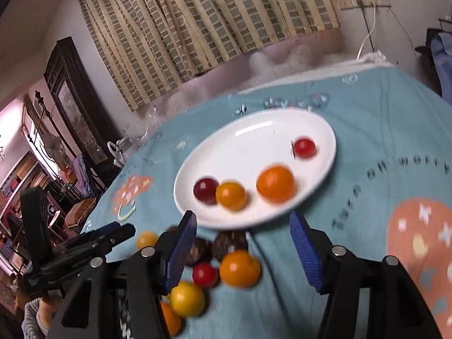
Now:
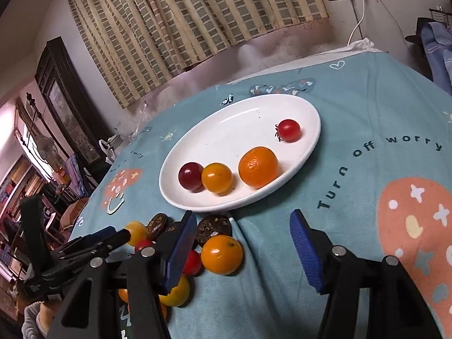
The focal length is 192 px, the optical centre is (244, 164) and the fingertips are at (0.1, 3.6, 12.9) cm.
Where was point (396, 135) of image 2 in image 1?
[407, 155]
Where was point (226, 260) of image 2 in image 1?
[244, 276]
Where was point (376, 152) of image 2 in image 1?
[388, 173]
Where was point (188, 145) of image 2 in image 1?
[202, 157]
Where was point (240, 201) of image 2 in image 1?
[256, 219]
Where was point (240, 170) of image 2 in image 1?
[257, 187]
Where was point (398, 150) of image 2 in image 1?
[408, 170]
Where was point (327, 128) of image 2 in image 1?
[342, 148]
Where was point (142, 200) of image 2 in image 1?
[155, 210]
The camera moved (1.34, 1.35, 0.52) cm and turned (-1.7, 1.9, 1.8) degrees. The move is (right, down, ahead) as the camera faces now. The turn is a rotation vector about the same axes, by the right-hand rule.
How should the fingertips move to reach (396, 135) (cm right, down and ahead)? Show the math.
Match in image 1: (407, 155)
Lens distortion: too large to triangulate
Estimated depth ~ 16.0 cm
Right of the camera ~ 16.8 cm
Down from the camera ~ -3.3 cm
Offset = (right, down, depth) - fingertips = (16.8, -3.3, 16.0) - (0.1, 3.6, 12.9) = (16.7, -6.9, 3.1) cm
Between the fingers? no
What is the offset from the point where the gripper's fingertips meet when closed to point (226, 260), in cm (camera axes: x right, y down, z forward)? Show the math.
Match in image 1: (244, 276)
Lens distortion: too large to triangulate
Estimated depth ~ 14.7 cm
Right of the camera ~ -1.5 cm
Down from the camera ~ 8.1 cm
Offset = (right, down, depth) - fingertips = (-1.5, 8.1, 14.7) - (0.1, 3.6, 12.9) = (-1.6, 4.5, 1.8) cm
Between the fingers? no
